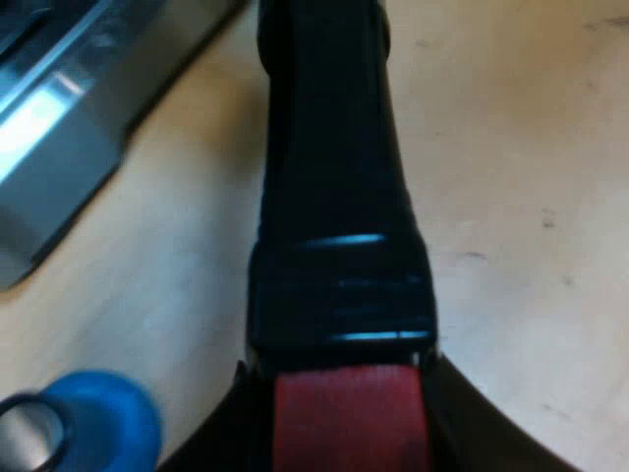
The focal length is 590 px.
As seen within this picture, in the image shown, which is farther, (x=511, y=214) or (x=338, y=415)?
(x=511, y=214)

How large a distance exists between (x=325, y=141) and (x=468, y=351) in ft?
0.582

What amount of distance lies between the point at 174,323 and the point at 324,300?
176 mm

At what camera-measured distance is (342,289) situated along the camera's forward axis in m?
0.079

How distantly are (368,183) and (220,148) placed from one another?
0.192m

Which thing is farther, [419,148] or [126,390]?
[419,148]

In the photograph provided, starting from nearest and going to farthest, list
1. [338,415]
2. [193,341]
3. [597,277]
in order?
[338,415]
[193,341]
[597,277]

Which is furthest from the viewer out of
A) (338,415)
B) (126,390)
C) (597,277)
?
(597,277)

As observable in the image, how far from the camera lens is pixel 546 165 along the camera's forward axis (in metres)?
0.278

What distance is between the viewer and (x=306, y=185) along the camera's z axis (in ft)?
0.285

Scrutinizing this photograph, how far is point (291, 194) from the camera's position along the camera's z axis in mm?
86

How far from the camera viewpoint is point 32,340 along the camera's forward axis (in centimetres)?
23.5

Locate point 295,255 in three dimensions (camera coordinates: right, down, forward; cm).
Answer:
(-0.4, 0.1, 8.1)

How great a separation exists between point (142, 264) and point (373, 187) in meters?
0.182

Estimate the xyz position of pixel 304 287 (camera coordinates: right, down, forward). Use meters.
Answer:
(-0.002, 0.005, 0.079)

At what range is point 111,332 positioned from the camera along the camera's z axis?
23.9cm

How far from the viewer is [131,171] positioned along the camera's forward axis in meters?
0.262

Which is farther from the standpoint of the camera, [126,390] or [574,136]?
[574,136]

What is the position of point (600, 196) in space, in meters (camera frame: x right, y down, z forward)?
(0.128, -0.025, 0.275)

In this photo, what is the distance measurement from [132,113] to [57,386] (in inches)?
4.31

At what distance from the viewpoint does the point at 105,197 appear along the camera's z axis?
25.7 cm

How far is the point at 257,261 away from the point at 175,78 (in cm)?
22.1

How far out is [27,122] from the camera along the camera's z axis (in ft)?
0.680
